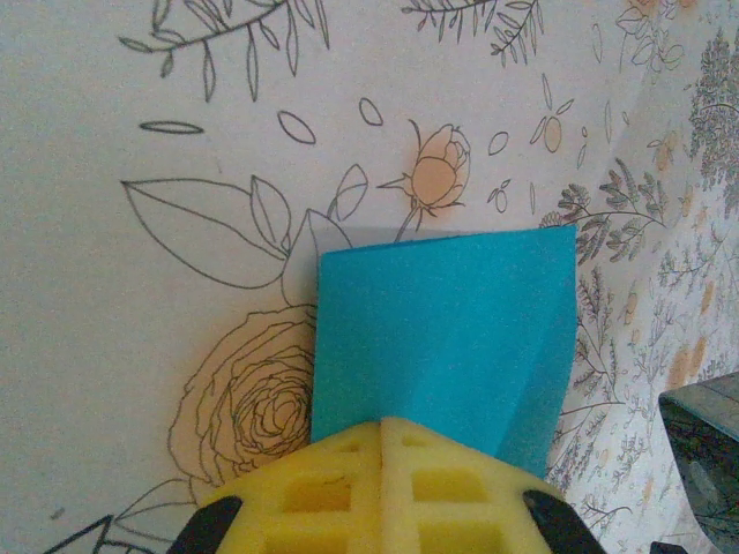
The distance from the camera to the thin teal-blue paper sheet @ x=438, y=335 comes out to 10.0 cm.
The distance from the camera to pixel x=520, y=80 comes out to 10.7 cm.
The distance from the camera to pixel x=382, y=347 comes out to 8.9 cm.
The distance from the camera to pixel x=22, y=266 comes out to 5.1 cm.
The distance from the camera to pixel x=565, y=23 comes out to 11.6 cm.
The distance from the camera to pixel x=549, y=240 comes out to 12.6 cm.
A straight line from pixel x=256, y=277 to the thin teal-blue paper sheet @ x=438, y=335 would be 4.6 cm long.
